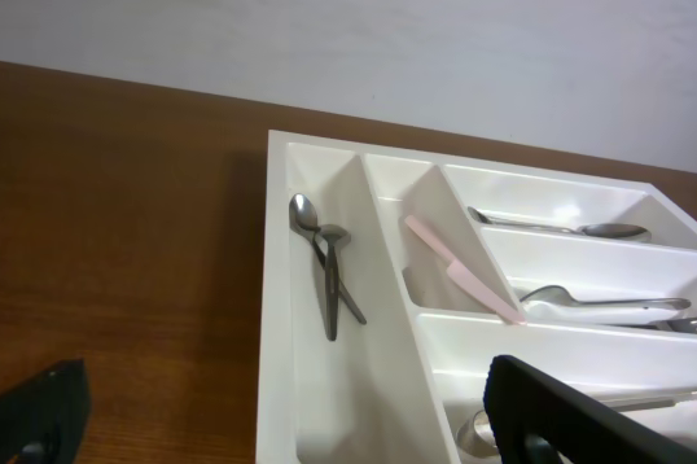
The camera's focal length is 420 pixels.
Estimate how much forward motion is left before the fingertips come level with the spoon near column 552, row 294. 21.7 cm
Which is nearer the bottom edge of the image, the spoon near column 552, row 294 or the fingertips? the fingertips
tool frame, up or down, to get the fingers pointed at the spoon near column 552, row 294 down
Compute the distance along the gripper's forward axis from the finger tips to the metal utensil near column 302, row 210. 28.6 cm
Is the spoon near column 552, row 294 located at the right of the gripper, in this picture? yes
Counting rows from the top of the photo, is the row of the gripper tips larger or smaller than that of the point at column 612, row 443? smaller
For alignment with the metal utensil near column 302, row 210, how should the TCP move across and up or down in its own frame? right: 1.1 cm, then down: 8.1 cm
